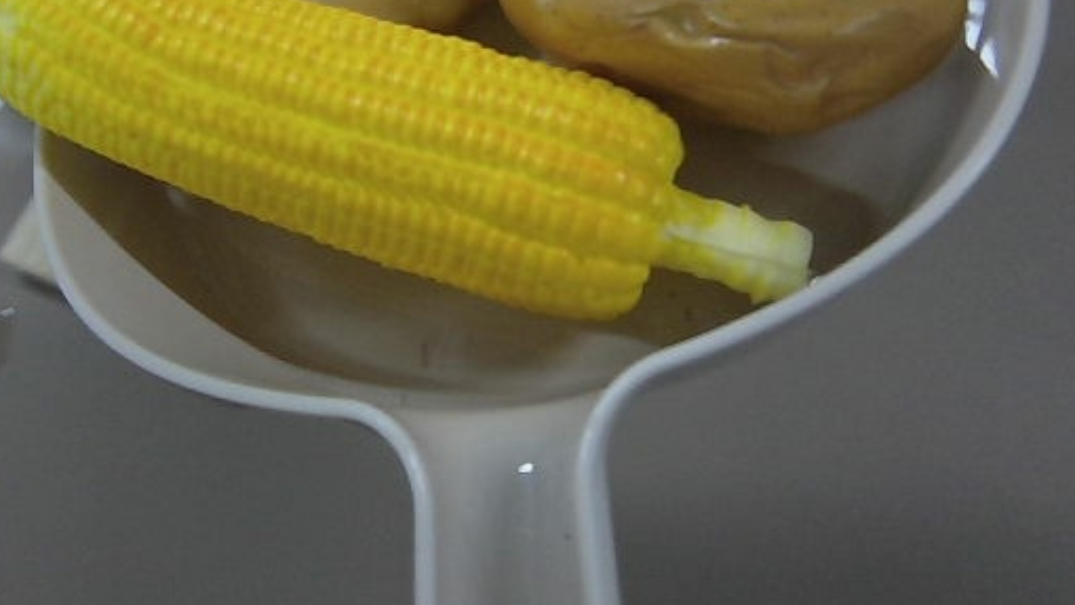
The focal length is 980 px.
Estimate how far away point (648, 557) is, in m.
0.445
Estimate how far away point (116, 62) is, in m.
0.183
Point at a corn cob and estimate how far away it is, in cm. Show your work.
Location: (456, 163)
Edge pixels: (324, 243), (386, 22)
Apparent size = √((386 − 324)² + (243 − 22)²) = 230 px
Actual size ≈ 4.2 cm
Depth = focal length × actual size / apparent size = 980 × 4.2 / 230 = 17.9 cm
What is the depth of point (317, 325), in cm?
21.3
